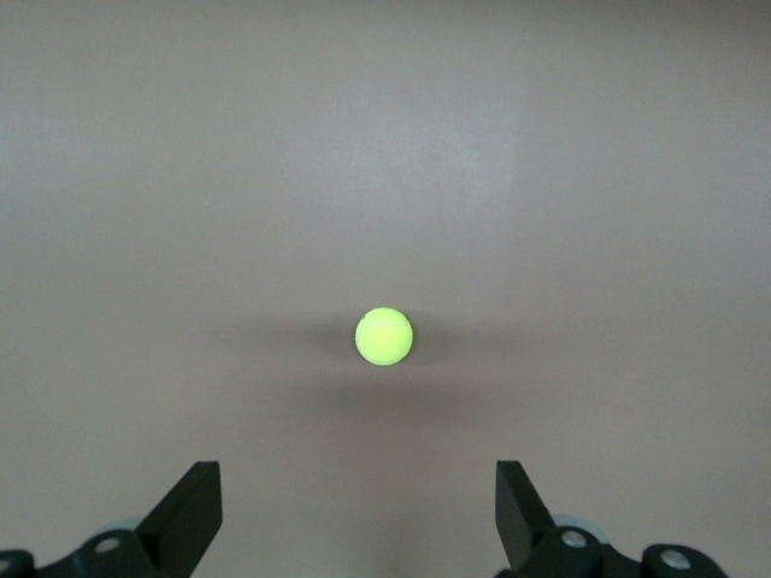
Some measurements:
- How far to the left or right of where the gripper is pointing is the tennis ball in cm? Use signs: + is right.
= 0.4
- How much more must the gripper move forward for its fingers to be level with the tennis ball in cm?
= 29.3
